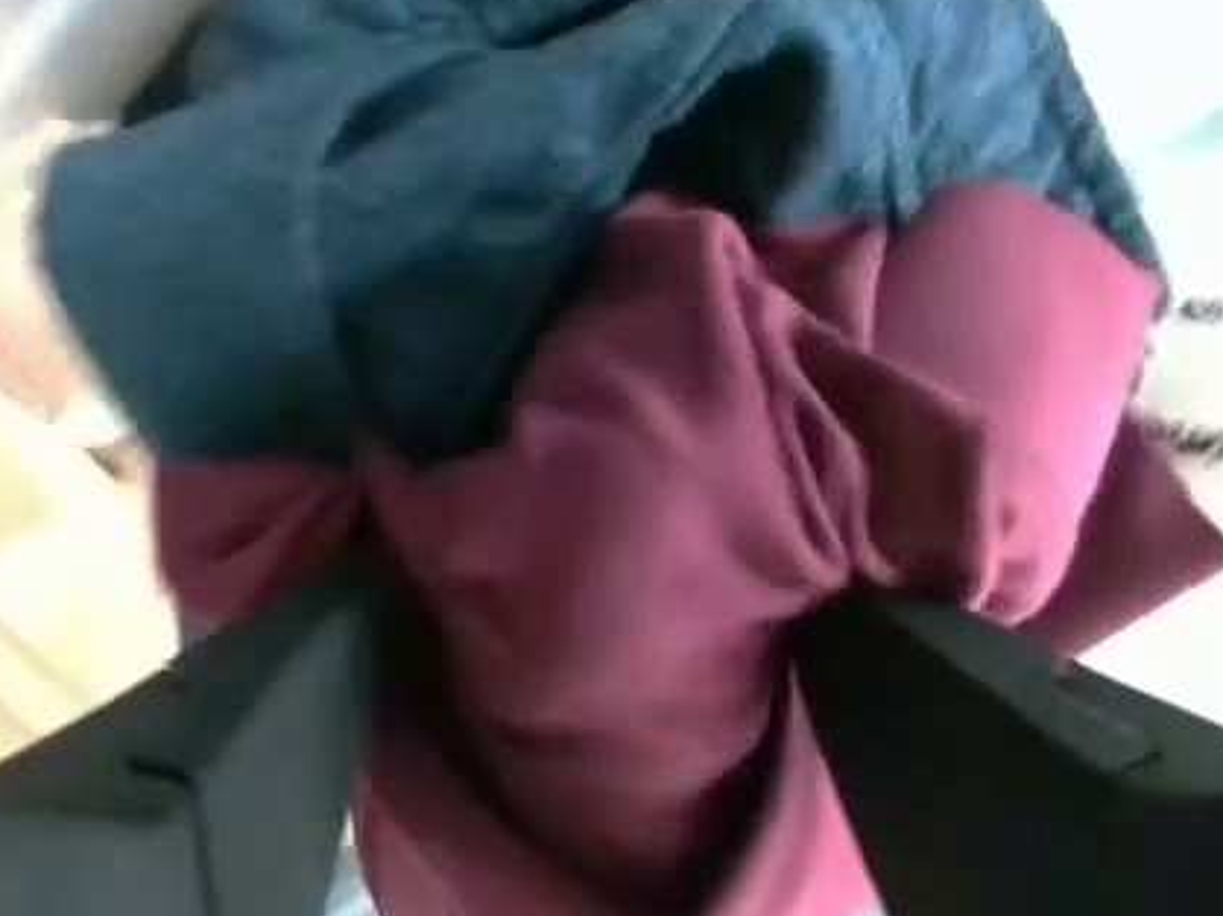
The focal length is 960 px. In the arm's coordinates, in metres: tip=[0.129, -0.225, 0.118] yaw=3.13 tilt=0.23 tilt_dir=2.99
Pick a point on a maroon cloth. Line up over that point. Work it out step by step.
Maroon cloth: pixel (724, 475)
Spot straight below the gripper: (594, 580)
Offset right in the image: about 0.006 m
Offset up in the image: about 0.020 m
Image right, in the arm's axes = (cos(yaw), sin(yaw)) = (cos(3.13), sin(3.13)) = (-1.000, 0.012)
Image up, in the arm's axes = (-sin(yaw), cos(yaw)) = (-0.012, -1.000)
Move = offset right * image right + offset up * image up = 0.006 * (-1.000, 0.012) + 0.020 * (-0.012, -1.000) = (-0.006, -0.020) m
New position = tip + move = (0.129, -0.225) + (-0.006, -0.020) = (0.123, -0.245) m
Length of the move = sqrt((-0.006)^2 + (-0.020)^2) = 0.021 m
Already lined up (within 0.02 m)? 0.021 >= 0.02, so no
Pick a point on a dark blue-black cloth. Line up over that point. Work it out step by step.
Dark blue-black cloth: pixel (434, 153)
Spot straight below the gripper: (594, 580)
Offset right in the image: about -0.017 m
Offset up in the image: about 0.046 m
Image right, in the arm's axes = (cos(yaw), sin(yaw)) = (cos(3.13), sin(3.13)) = (-1.000, 0.012)
Image up, in the arm's axes = (-sin(yaw), cos(yaw)) = (-0.012, -1.000)
Move = offset right * image right + offset up * image up = -0.017 * (-1.000, 0.012) + 0.046 * (-0.012, -1.000) = (0.016, -0.046) m
New position = tip + move = (0.129, -0.225) + (0.016, -0.046) = (0.145, -0.271) m
Length of the move = sqrt(0.016^2 + (-0.046)^2) = 0.049 m
Already lined up (within 0.02 m)? 0.049 >= 0.02, so no
